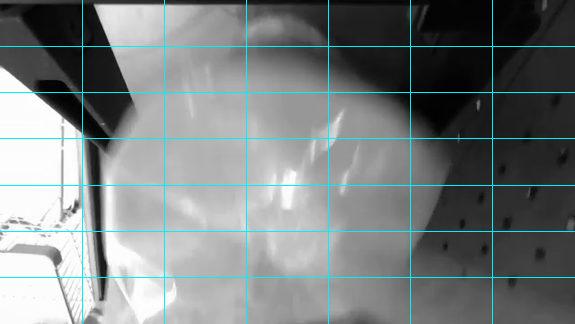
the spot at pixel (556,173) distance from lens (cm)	16.9
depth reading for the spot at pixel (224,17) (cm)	21.5
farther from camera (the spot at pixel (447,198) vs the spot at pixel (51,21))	spot at pixel (447,198)
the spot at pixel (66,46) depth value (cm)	7.6
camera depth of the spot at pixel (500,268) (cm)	19.4
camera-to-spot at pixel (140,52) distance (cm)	21.8
